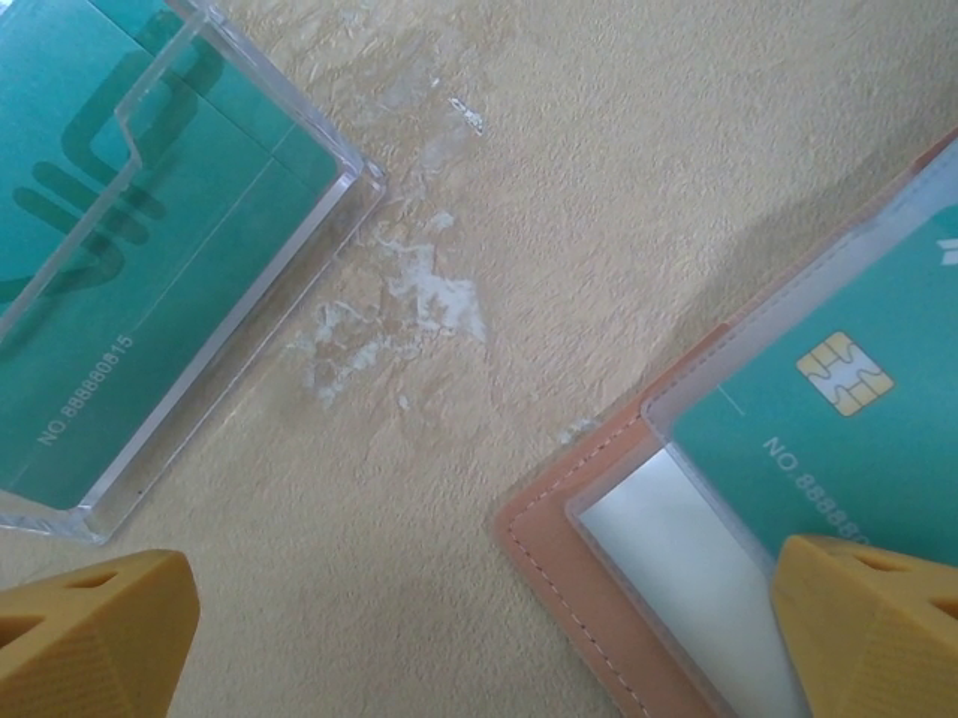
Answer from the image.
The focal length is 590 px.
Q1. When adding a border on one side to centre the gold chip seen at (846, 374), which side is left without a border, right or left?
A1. Left.

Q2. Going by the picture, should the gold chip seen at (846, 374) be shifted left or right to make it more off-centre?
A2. Right.

